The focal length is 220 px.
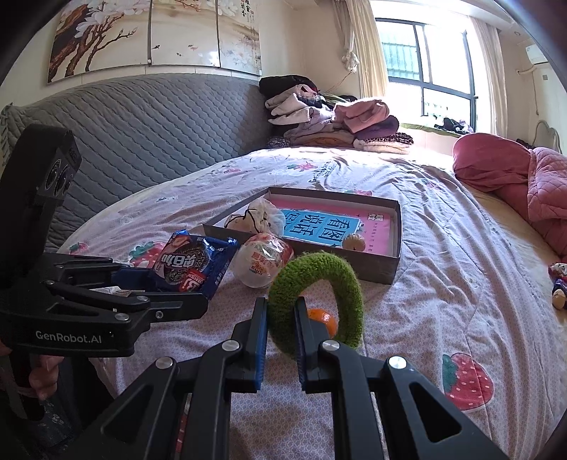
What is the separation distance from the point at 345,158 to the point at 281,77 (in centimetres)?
104.0

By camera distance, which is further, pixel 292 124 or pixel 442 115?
pixel 442 115

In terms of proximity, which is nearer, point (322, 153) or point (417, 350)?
point (417, 350)

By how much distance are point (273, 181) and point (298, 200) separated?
185mm

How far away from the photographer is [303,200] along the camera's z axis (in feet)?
1.598

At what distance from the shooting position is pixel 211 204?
0.490 meters

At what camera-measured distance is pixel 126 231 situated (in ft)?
1.356

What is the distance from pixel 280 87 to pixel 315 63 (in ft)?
5.103

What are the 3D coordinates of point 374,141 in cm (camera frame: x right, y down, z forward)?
(56.0, -64.2, 110.8)

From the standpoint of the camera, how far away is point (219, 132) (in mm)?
1064

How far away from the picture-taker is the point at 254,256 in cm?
23.2

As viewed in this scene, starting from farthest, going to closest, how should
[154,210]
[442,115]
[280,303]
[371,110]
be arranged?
[442,115]
[371,110]
[154,210]
[280,303]

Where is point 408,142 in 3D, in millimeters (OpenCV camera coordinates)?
(789, -656, 1069)

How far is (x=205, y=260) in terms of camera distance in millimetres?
148

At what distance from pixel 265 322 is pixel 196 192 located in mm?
606

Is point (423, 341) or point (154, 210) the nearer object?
point (423, 341)

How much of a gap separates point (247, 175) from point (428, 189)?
580 millimetres

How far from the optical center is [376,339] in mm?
177

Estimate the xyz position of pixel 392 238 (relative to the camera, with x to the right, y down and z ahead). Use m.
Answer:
(0.175, -0.014, 0.313)

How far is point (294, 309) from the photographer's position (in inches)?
4.33

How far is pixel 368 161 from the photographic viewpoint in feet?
2.563

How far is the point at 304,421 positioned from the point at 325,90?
3.087 meters

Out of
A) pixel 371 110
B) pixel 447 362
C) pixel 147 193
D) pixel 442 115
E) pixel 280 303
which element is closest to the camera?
pixel 280 303
